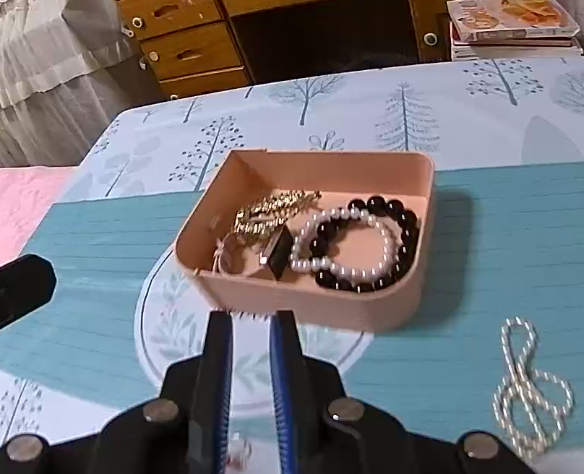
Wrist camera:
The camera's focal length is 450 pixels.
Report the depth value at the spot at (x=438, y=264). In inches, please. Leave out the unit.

11.9

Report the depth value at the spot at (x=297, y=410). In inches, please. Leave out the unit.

3.1

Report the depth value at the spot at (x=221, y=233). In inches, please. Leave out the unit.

14.2

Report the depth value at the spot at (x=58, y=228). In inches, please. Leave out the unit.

18.7

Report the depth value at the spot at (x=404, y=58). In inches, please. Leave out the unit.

52.2

